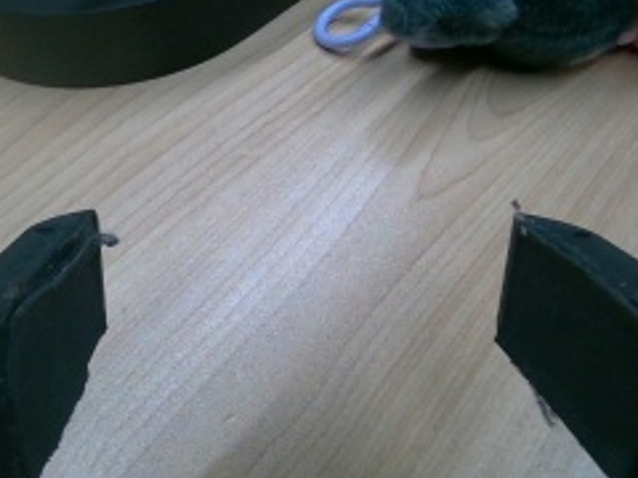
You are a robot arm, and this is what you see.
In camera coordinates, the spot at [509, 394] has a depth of 14 cm.
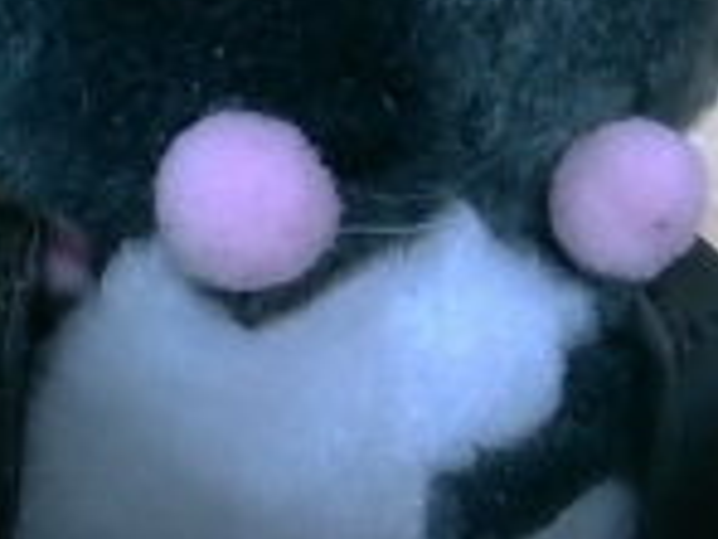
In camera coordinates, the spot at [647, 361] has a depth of 8 cm.
